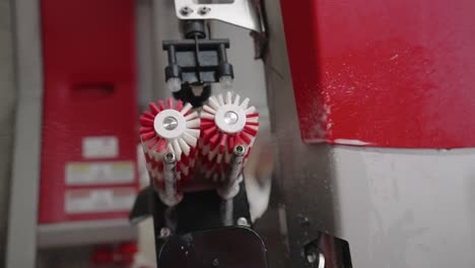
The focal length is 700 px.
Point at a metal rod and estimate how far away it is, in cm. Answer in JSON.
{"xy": [233, 174], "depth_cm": 66.9}
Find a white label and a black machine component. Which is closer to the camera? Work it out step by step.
White label: pixel (99, 200), depth ≈ 106.1 cm
Black machine component: pixel (192, 216), depth ≈ 71.4 cm
Depths: 71.4 < 106.1
Closer: black machine component
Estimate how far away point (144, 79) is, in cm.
118.6
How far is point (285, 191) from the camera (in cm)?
74.9
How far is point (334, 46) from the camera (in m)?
0.667
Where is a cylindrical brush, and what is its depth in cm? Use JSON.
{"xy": [170, 138], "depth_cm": 60.3}
